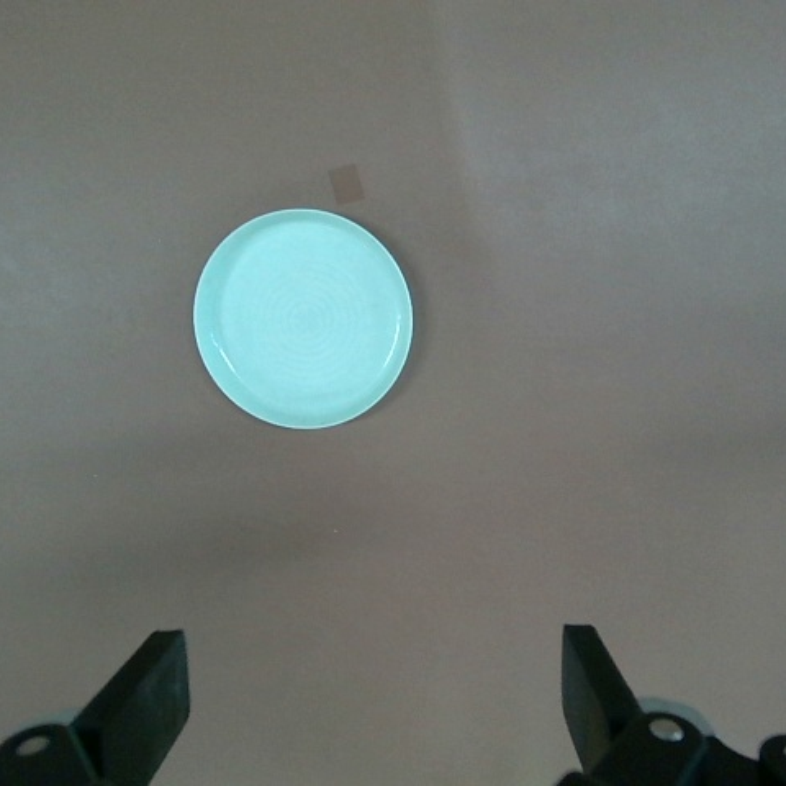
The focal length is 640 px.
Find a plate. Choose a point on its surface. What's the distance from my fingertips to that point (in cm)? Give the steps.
Where the fingertips would meet: at (377, 640), depth ≈ 16.4 cm
Plate: at (302, 298), depth ≈ 54.5 cm
Ahead = object depth - fingertip depth = 54.5 - 16.4 = 38.1 cm
Right of the fingertips ≈ -8.9 cm
Down from the fingertips ≈ -14.9 cm
Straight-line distance = √(ahead² + right² + down²) = √(38.1² + (-8.9)² + (-14.9)²) = 41.9 cm
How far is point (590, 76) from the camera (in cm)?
51.7
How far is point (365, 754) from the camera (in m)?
0.615
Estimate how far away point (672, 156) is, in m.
0.527
